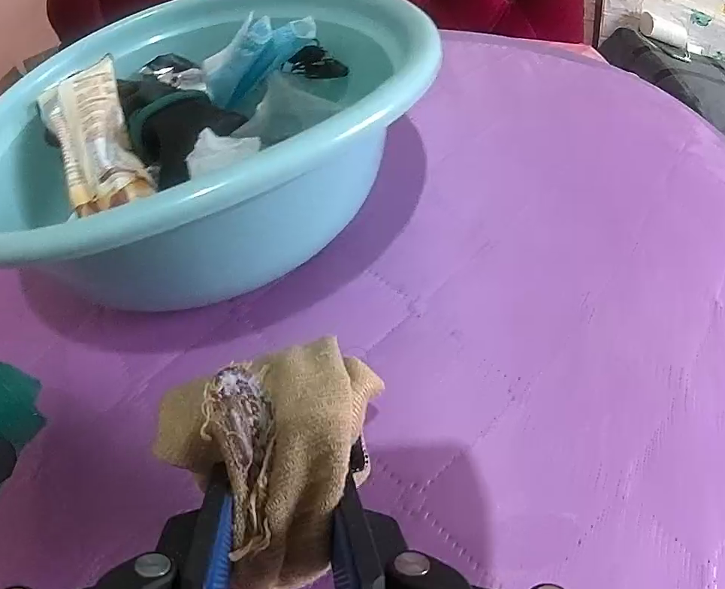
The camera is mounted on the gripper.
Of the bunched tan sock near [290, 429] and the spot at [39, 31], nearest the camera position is the bunched tan sock near [290, 429].
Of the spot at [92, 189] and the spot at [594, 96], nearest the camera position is the spot at [92, 189].
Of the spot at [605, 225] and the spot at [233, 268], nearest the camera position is the spot at [233, 268].
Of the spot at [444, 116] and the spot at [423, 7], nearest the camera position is the spot at [444, 116].
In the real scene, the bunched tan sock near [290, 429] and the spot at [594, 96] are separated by 35.9 centimeters, point to point.
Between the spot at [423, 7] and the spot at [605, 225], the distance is 85.8 centimeters.
